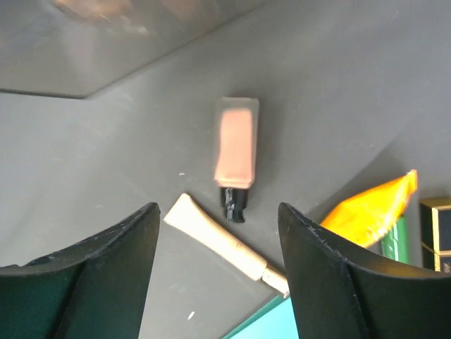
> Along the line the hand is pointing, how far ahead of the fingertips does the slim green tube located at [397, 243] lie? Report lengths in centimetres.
1.4 centimeters
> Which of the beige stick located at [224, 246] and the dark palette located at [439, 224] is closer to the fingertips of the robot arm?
The beige stick
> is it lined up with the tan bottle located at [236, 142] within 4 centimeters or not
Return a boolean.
True
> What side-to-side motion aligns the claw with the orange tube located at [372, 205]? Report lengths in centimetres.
Right: 11.4 centimeters
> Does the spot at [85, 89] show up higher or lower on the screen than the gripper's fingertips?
Higher
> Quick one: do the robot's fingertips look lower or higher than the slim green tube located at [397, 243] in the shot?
Higher
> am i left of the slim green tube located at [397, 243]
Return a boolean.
True
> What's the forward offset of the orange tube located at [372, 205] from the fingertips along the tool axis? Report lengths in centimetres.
3.2 centimeters
